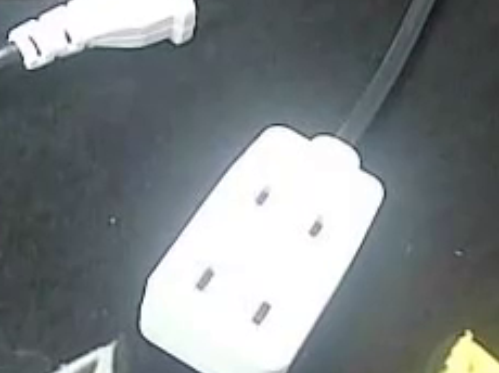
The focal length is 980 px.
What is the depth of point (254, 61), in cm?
22.6
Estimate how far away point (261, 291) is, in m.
0.177
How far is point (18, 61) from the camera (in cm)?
21.1
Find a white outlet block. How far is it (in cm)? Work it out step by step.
Location: (263, 254)
Endpoints: (196, 211), (331, 293)
Apparent size = √((331 − 196)² + (293 − 211)²) = 158 px
Real size ≈ 2.9 cm
Distance from the camera = focal length × real size / apparent size = 980 × 2.9 / 158 = 18.0 cm
